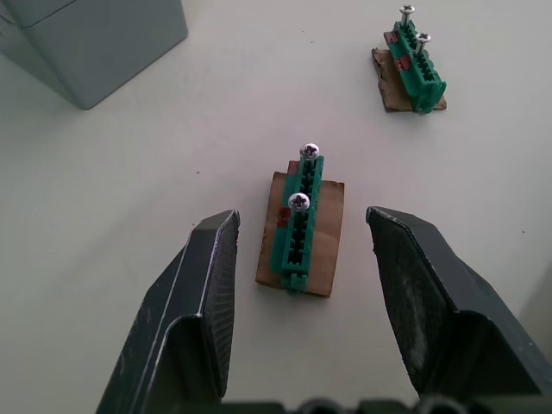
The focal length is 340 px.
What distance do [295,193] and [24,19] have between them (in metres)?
0.111

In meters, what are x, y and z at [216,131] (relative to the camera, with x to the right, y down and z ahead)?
(-0.025, -0.031, 0.144)

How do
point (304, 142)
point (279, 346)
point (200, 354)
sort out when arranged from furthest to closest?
point (304, 142) > point (279, 346) > point (200, 354)

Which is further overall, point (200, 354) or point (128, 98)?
point (128, 98)

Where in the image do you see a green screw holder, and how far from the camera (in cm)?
(298, 226), 10.5 cm

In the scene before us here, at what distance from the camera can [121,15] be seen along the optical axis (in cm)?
13.9

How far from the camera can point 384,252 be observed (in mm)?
86

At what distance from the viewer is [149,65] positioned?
0.164m

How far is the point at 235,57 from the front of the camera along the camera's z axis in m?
0.168

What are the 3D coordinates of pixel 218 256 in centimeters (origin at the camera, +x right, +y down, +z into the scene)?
(-1.2, 1.1, 7.3)

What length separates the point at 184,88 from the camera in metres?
0.159

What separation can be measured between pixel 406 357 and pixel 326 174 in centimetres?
7.5

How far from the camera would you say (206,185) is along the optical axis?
0.131 metres

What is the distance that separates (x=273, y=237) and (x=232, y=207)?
22 mm

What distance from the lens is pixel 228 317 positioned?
7.6cm

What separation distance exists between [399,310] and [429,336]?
0.039 feet

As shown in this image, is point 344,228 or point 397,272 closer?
point 397,272

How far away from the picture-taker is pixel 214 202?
0.127 meters
